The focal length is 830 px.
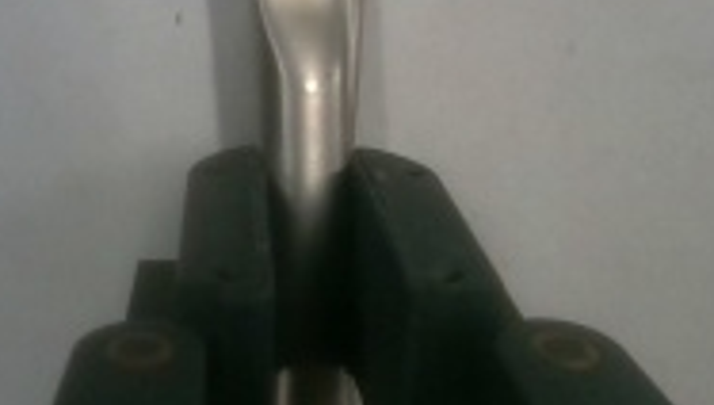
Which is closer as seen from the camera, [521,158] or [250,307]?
[250,307]

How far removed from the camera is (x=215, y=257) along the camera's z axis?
7.5cm

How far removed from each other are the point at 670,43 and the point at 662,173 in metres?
0.018

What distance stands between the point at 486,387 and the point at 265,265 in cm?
2.1

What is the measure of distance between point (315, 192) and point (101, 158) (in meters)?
0.033

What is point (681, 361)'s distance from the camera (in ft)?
0.414

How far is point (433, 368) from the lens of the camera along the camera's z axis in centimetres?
7.3

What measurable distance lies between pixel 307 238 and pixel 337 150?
0.010 meters

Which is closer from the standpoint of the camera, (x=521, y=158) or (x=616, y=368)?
(x=616, y=368)

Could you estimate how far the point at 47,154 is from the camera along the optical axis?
105mm

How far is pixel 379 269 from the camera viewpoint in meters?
0.082

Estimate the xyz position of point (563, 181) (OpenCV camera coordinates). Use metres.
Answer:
(0.028, -0.003, 0.121)

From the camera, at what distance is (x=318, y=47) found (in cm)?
9.0

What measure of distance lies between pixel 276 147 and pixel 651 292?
6.2cm

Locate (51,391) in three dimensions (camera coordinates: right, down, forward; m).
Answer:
(-0.041, 0.025, 0.107)

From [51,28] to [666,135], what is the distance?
3.41 inches

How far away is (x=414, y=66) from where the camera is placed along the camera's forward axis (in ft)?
0.379

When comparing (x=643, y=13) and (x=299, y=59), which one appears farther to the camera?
(x=643, y=13)

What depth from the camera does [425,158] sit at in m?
0.117

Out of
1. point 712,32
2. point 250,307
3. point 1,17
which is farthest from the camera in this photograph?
point 712,32

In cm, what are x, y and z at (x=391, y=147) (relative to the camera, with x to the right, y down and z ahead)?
(0.4, -0.8, 11.5)

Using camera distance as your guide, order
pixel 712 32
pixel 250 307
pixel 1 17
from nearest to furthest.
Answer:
pixel 250 307
pixel 1 17
pixel 712 32

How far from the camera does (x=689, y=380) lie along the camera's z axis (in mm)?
127
